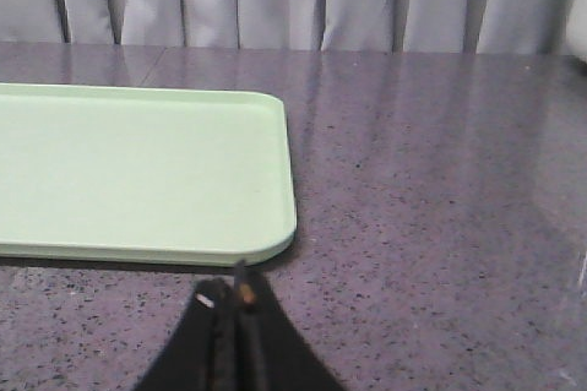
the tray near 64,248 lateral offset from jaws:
80 mm to the left.
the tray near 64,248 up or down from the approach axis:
Down.
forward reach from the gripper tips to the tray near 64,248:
161 mm.
